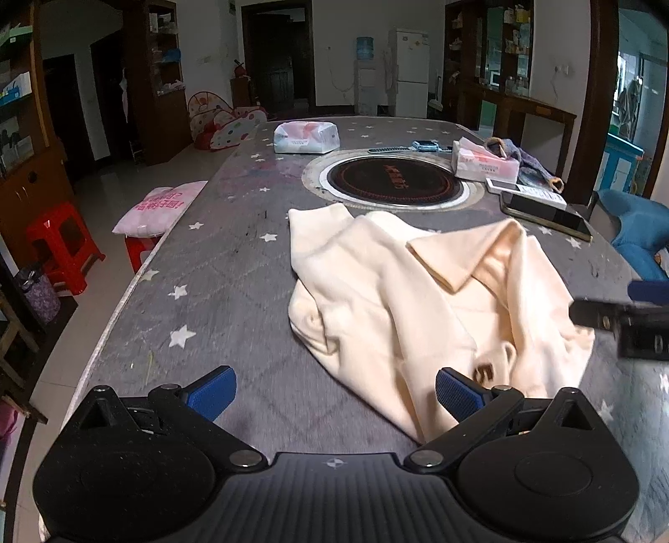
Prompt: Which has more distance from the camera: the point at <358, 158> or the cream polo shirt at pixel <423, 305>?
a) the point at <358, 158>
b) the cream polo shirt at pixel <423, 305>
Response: a)

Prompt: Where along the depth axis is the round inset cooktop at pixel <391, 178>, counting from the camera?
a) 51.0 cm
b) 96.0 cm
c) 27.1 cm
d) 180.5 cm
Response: a)

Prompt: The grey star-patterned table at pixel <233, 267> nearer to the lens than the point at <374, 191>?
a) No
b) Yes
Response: b)

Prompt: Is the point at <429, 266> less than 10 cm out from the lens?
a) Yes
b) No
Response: b)

